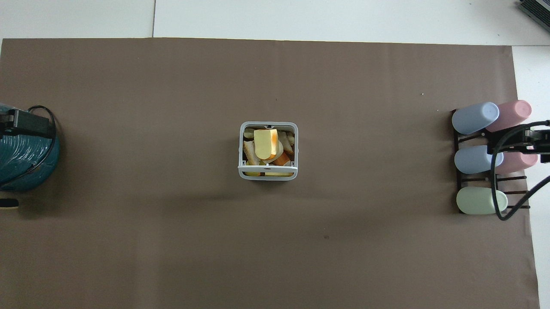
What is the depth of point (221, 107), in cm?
89.7
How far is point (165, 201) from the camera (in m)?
0.855
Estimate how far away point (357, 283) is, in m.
0.832
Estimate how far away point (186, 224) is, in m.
0.851
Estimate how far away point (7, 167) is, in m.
0.716
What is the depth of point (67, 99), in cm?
89.4
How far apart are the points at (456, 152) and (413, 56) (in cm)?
32.2
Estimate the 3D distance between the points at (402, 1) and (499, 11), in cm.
31.3
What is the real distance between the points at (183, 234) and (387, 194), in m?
0.606
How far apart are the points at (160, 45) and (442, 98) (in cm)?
89.1
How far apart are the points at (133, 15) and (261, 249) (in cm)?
83.3
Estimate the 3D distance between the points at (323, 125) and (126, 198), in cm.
61.6
